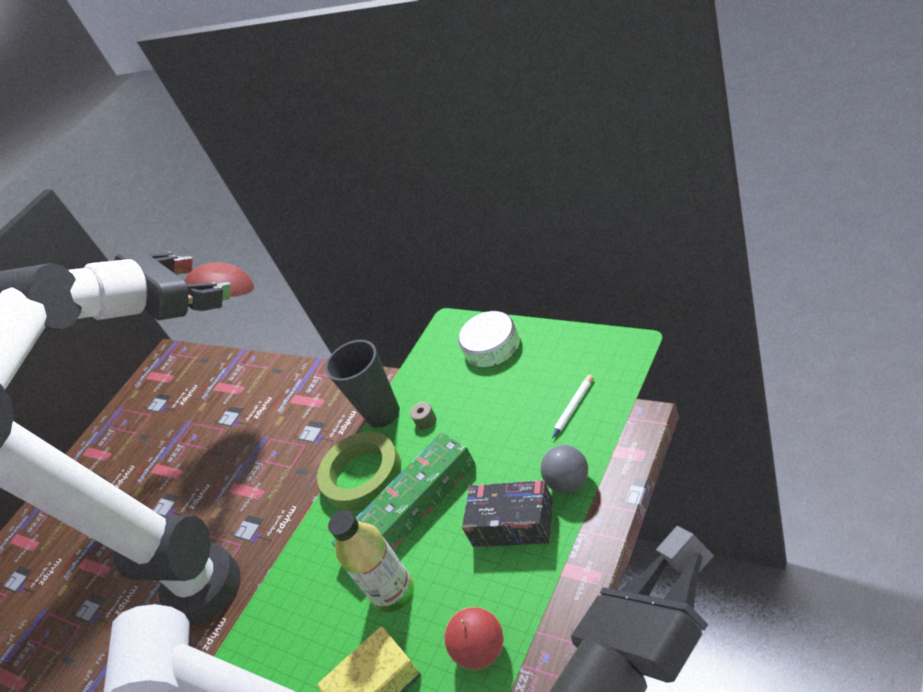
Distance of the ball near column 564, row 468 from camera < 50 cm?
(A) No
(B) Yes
(A) No
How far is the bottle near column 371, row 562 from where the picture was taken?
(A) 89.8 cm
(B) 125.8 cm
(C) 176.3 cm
(A) 89.8 cm
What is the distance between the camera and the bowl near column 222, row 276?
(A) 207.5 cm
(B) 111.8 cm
(B) 111.8 cm
